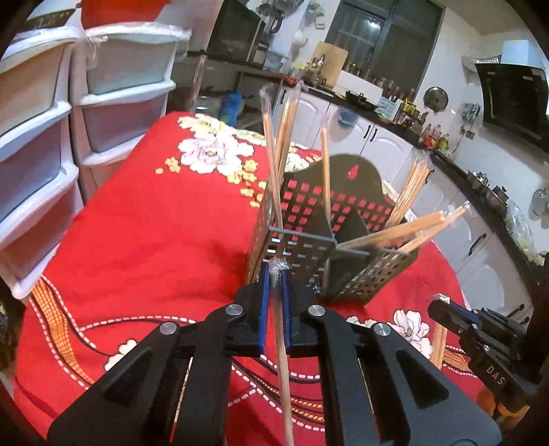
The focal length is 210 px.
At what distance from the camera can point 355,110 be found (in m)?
1.467

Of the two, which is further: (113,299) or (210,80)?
(210,80)

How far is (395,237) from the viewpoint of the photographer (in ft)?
0.563

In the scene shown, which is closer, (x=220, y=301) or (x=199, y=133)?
(x=220, y=301)

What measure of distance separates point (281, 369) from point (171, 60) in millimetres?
766

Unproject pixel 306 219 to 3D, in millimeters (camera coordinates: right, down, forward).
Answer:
(39, 0, 251)

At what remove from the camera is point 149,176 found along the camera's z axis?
12.71 inches

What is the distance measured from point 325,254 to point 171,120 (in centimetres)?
52.6

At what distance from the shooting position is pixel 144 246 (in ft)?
0.743

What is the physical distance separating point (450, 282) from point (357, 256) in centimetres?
37.5

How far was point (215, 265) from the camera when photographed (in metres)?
0.243

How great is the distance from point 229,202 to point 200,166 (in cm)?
11.4

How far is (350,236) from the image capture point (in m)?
0.235

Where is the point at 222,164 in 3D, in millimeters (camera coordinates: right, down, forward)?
(-103, -109, 408)

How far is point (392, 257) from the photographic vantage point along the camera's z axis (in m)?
0.201

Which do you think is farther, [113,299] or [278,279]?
[113,299]

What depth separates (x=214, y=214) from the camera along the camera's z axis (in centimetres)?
30.7

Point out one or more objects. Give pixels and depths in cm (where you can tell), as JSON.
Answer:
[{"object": "dark perforated utensil caddy", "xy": [309, 236], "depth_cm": 17.3}, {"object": "red flowered tablecloth", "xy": [154, 233], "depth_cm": 24.6}, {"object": "cluttered counter", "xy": [446, 154]}]
